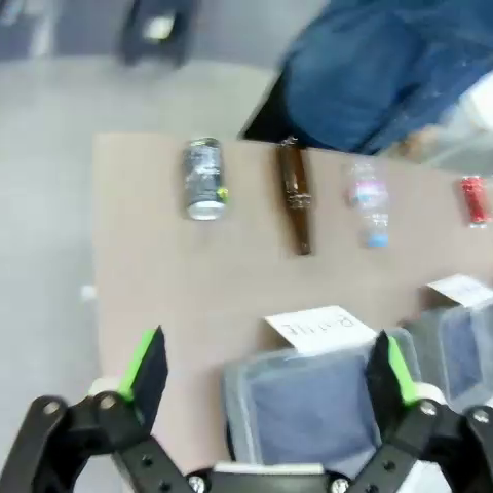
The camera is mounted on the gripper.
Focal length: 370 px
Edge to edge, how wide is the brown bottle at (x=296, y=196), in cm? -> 4.0 cm
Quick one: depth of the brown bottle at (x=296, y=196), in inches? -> 22.3 in
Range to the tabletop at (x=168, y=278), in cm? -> 49.7 cm
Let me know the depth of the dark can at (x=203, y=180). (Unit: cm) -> 50.9 cm
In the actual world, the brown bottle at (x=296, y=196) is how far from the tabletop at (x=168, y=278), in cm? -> 23.0 cm
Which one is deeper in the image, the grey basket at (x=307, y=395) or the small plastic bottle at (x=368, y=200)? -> the small plastic bottle
